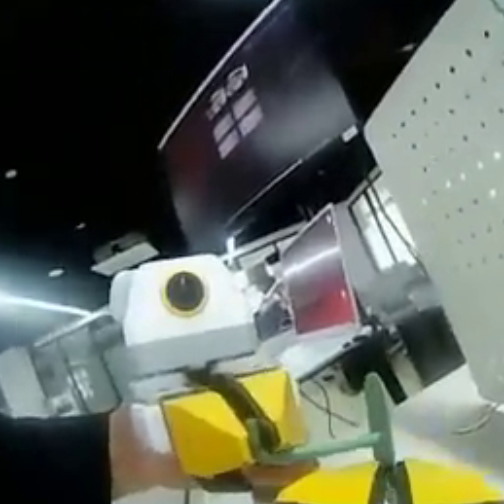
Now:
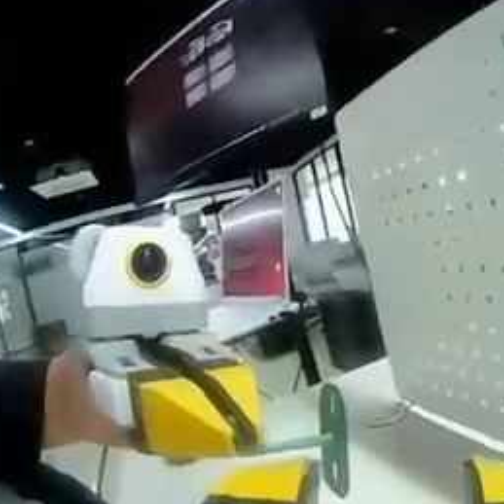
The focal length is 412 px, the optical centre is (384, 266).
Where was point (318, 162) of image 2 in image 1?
[370, 192]
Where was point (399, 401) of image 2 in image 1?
[485, 403]
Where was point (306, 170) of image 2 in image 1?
[361, 202]
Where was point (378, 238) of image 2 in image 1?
[430, 240]
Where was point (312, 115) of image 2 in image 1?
[344, 138]
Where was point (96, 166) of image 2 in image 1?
[150, 236]
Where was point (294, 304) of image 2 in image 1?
[367, 328]
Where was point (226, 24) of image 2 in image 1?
[241, 70]
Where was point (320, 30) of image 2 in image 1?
[333, 58]
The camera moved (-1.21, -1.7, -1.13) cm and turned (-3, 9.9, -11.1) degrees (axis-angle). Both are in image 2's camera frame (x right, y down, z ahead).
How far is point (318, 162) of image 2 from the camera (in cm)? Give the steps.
Same point in image 1: (370, 192)
Lens distortion: small
Corrected for the turn = (370, 192) rotated by (3, -9.9, 11.1) degrees = (315, 160)
Parallax in x = 315 - 318 = -3 px, too small to triangulate
Estimated depth ≈ 621.0 cm
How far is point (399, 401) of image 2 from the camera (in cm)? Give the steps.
Same point in image 1: (485, 403)
Lens distortion: too large to triangulate
Estimated depth ≈ 52.0 cm
